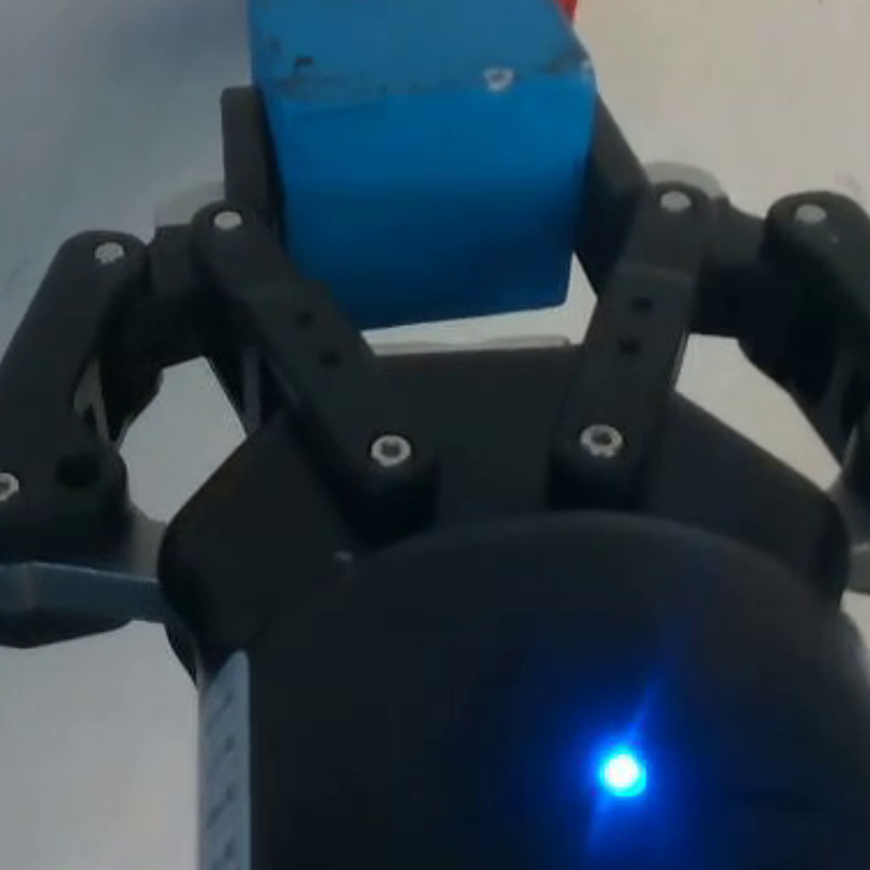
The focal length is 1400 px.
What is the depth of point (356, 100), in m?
0.199
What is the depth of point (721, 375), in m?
0.431
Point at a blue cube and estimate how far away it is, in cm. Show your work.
Pixel: (421, 75)
Opposite edges: (276, 151), (594, 111)
Apparent span = √((594 − 276)² + (151 − 111)²) = 321 px
Physical span ≈ 4.6 cm
Distance from the camera = focal length × physical span ÷ apparent span = 1400 × 4.6 ÷ 321 = 20.1 cm
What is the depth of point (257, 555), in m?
0.139
